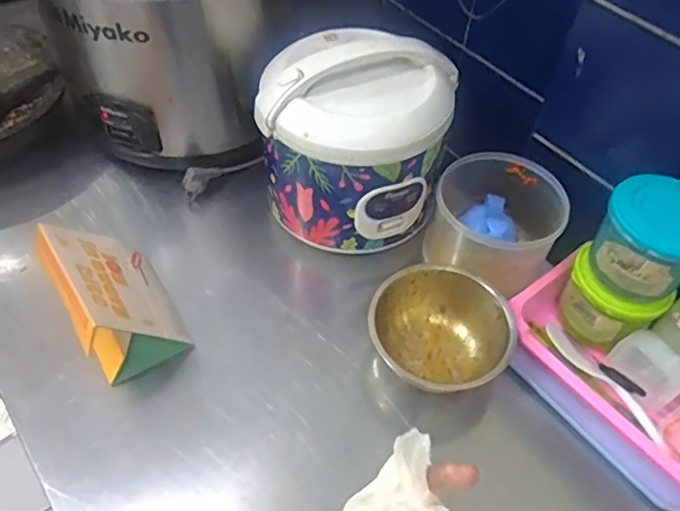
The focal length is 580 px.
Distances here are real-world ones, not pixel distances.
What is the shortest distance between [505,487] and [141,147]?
2.372 ft

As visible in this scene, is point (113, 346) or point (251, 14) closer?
point (113, 346)

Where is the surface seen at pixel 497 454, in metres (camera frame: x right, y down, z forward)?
(0.209, 0.264, 0.768)

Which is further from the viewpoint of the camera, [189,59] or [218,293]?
[218,293]

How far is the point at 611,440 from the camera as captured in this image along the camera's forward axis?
0.676 metres

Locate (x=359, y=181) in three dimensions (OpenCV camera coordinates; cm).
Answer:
(2.4, -9.2, 72.2)

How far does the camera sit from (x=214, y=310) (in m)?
0.904

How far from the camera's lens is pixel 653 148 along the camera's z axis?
2.913ft

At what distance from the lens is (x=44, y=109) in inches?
38.32

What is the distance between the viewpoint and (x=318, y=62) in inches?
28.36

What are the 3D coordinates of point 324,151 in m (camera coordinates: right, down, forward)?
(-0.019, -0.127, 0.702)

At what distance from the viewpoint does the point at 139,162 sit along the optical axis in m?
0.920

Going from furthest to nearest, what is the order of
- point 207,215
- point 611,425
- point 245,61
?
1. point 207,215
2. point 245,61
3. point 611,425

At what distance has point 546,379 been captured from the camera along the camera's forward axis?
0.708 meters

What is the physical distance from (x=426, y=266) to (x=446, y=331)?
9.5cm

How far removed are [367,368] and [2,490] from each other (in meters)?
1.191

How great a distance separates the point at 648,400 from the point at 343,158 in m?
0.467

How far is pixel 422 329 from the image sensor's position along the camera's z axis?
2.551 feet

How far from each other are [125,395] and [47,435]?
0.097 meters

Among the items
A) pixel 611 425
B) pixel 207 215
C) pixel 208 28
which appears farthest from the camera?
pixel 207 215

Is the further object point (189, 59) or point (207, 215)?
point (207, 215)

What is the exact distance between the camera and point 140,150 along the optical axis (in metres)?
0.901

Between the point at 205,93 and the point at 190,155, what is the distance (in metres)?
0.114
